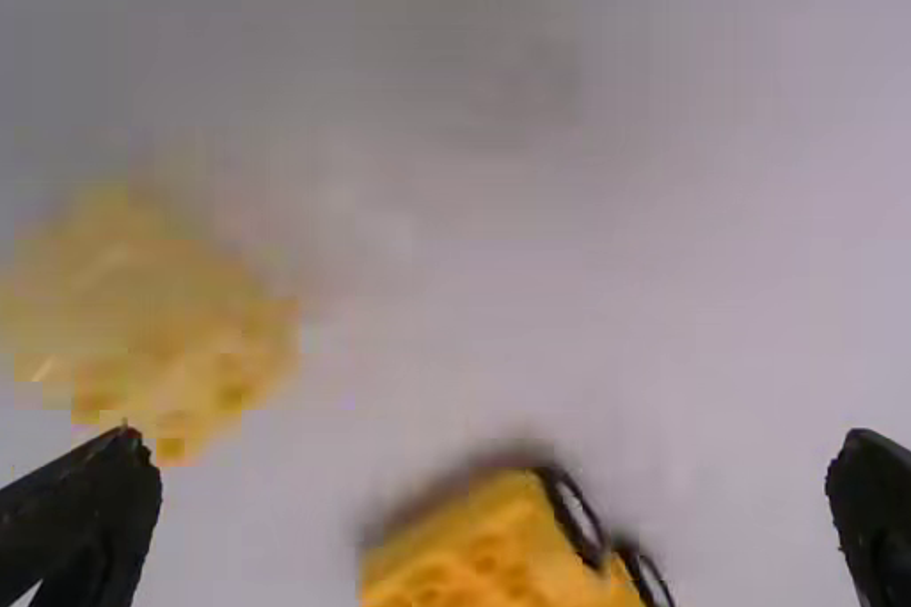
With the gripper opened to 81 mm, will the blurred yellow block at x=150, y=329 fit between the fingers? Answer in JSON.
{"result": true}

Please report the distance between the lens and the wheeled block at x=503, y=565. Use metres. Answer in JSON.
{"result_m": 0.166}

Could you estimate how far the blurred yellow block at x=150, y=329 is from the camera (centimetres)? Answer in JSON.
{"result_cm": 12.2}

